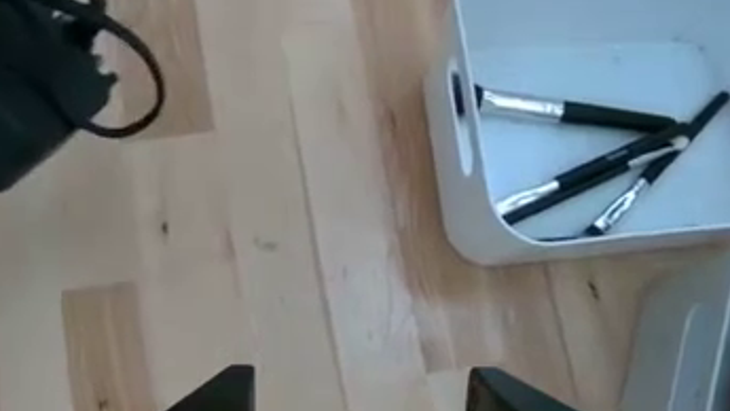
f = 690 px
Operator: The spot at column 673, row 371 — depth in centimetres? Just the number.
Robot: 32.9
Operator: The spot at column 161, row 181 — depth in centimetres? Just the number.
Robot: 35.6
Operator: The spot at column 650, row 299 — depth in centimetres? Just the number.
Robot: 38.2
Operator: The spot at column 138, row 337 — depth in centimetres? Just the number.
Robot: 33.1
Operator: The spot at column 335, row 132 — depth in centimetres? Just the number.
Robot: 38.2
Operator: The spot at column 475, row 41 — depth in centimetres? Just the number.
Robot: 39.9
Operator: how far is it the spot at column 673, row 371 to the spot at column 138, row 337
Report lengths in centimetres. Just the number.
Robot: 25.8
Operator: How far is the spot at column 705, row 289 from where the picture was taken in centimetres? Just the number.
Robot: 33.0
